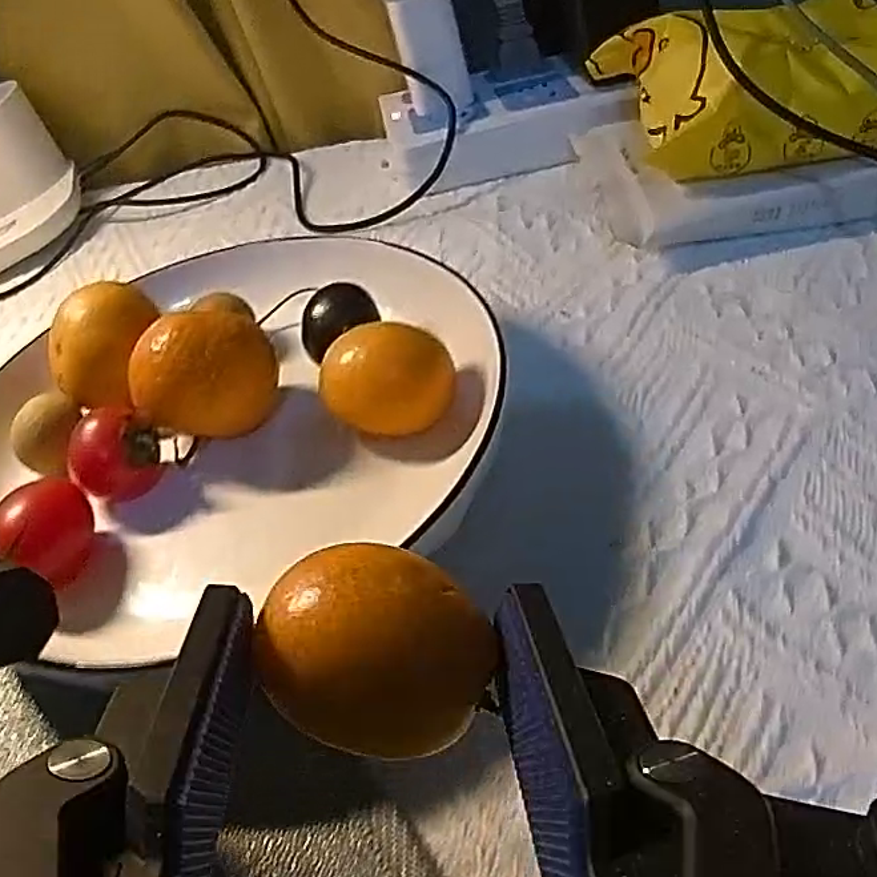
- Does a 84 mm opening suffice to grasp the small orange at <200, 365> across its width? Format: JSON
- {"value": true}
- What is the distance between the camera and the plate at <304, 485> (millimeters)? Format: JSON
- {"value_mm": 227}
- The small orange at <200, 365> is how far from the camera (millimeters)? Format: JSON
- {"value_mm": 221}
